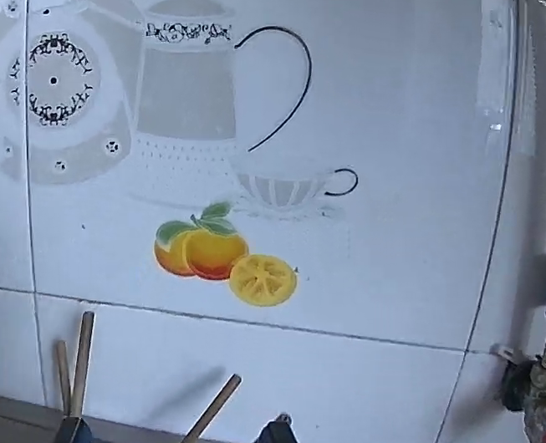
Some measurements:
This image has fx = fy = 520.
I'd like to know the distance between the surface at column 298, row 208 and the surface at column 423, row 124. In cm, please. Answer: 10.0
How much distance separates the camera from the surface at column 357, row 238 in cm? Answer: 34.0
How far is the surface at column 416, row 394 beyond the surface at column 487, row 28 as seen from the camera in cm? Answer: 6.4
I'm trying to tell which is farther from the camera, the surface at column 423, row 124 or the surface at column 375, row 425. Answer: surface at column 375, row 425
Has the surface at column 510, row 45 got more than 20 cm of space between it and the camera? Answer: yes
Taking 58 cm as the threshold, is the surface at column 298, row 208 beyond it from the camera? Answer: no
